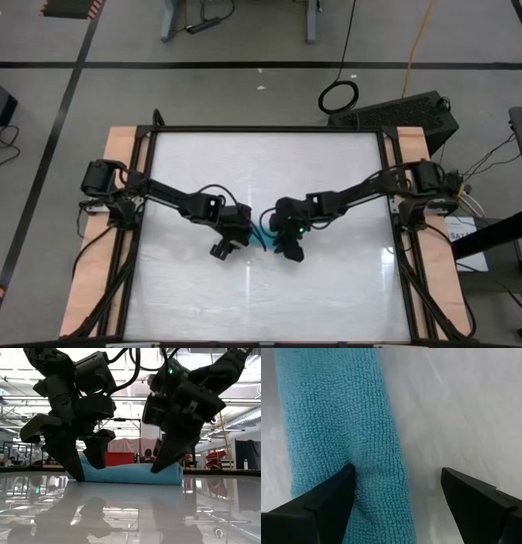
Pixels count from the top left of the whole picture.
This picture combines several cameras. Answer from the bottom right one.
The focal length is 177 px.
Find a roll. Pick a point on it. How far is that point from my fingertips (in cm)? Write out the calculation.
Where the fingertips would meet: pixel (400, 478), depth ≈ 11.0 cm
Roll: pixel (339, 419), depth ≈ 11.3 cm
Ahead = object depth − fingertip depth = 11.3 − 11.0 = 0.3 cm
Right of the fingertips ≈ -3.9 cm
Down from the fingertips ≈ -3.7 cm
Distance = √(ahead² + right² + down²) = √(0.3² + (-3.9)² + (-3.7)²) = 5.4 cm
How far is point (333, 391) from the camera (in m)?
0.11
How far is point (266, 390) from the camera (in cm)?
12.6
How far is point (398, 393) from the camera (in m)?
0.12
